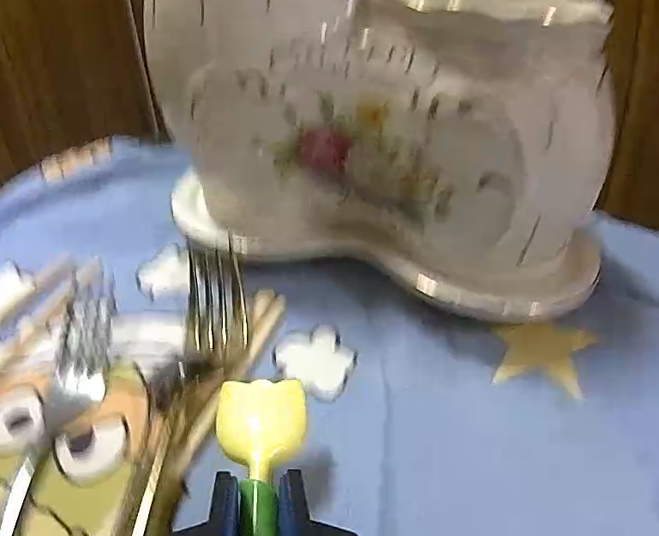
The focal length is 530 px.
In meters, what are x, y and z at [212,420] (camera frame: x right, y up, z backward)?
(-0.037, -0.049, -0.161)

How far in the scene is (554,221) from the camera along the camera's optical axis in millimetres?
159

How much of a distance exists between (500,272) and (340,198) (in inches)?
2.44

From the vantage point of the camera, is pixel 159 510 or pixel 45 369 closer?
pixel 159 510

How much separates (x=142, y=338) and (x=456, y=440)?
12.2 cm

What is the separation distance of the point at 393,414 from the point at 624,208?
12.94 inches

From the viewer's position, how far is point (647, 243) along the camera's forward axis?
23.8 cm

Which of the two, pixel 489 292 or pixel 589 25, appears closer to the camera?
pixel 589 25

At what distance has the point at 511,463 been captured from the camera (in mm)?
147

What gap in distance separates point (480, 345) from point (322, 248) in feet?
0.227

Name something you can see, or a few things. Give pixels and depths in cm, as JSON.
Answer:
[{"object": "yellow tulip-headed spoon", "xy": [260, 420], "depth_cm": 13.8}, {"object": "cream boot-shaped ceramic holder", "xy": [389, 125], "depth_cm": 15.7}]

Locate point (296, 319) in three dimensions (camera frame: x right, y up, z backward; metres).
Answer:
(-0.012, -0.020, -0.200)

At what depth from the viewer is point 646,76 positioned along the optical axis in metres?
0.321

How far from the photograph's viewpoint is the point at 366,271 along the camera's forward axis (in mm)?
218

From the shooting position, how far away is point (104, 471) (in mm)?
146

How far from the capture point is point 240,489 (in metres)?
0.114

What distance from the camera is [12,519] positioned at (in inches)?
5.02
